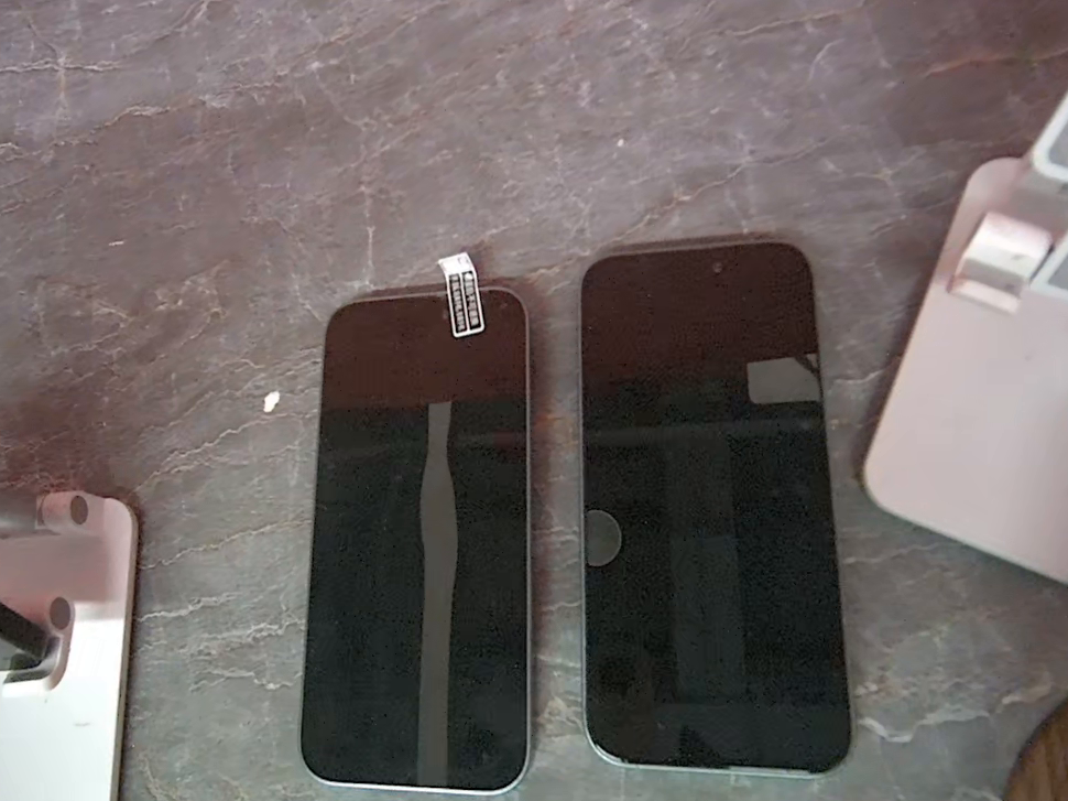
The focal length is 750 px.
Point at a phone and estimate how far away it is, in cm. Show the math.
Location: (712, 566)
Opposite edges: (711, 246), (718, 767)
Size in pixels = √((718 - 711)² + (767 - 246)²) = 521 px
Actual size ≈ 14.4 cm
Distance from the camera = focal length × actual size / size in pixels = 750 × 14.4 / 521 = 20.7 cm
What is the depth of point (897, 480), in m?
0.208
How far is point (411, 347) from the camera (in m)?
0.247
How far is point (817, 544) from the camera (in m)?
0.207
